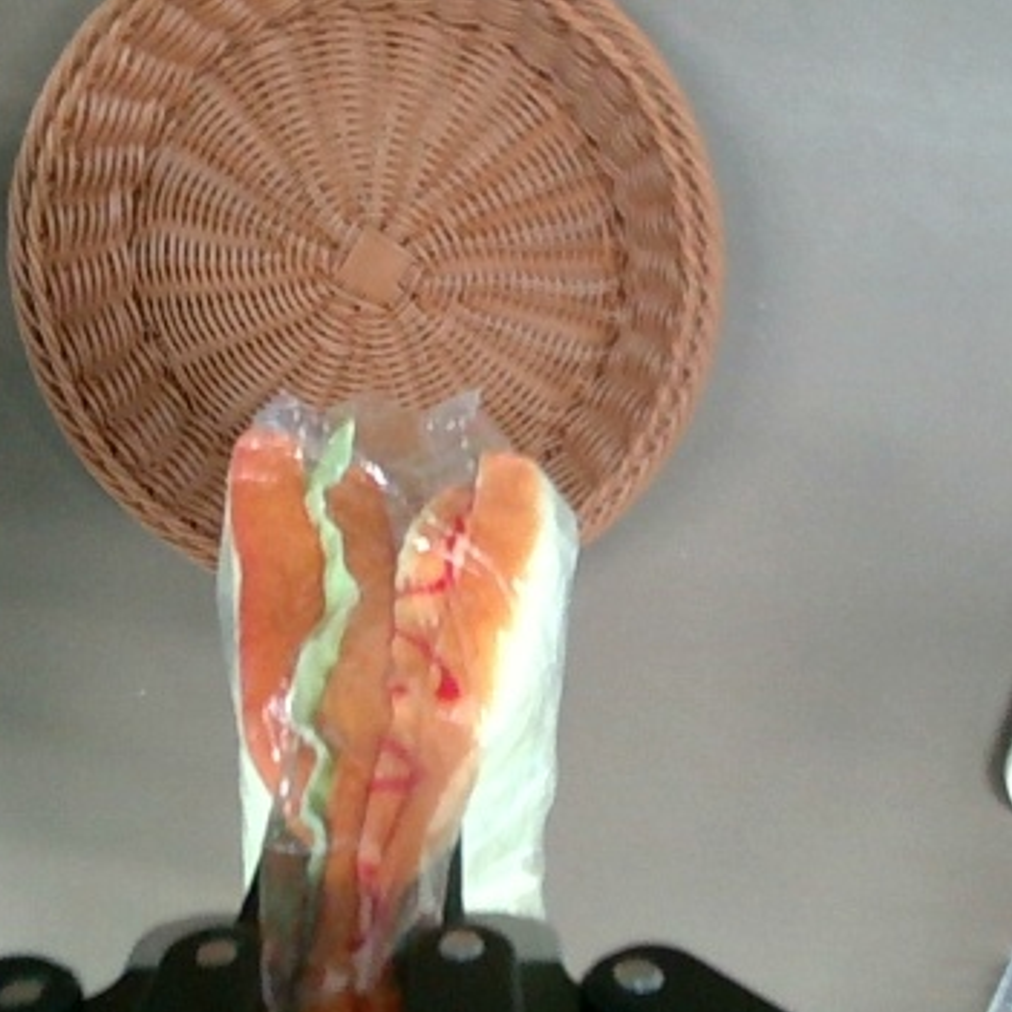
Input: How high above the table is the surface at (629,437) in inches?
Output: 1.9 in
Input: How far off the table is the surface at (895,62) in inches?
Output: 0.0 in
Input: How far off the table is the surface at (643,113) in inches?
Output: 2.0 in
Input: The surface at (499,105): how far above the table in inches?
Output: 0.6 in
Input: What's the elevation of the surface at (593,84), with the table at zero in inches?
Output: 1.3 in
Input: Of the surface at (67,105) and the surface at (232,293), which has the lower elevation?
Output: The surface at (232,293)
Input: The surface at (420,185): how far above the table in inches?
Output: 0.7 in
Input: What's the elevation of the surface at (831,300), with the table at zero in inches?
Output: 0.0 in
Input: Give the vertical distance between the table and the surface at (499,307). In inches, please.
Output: 0.6 in
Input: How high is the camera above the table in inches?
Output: 20.0 in
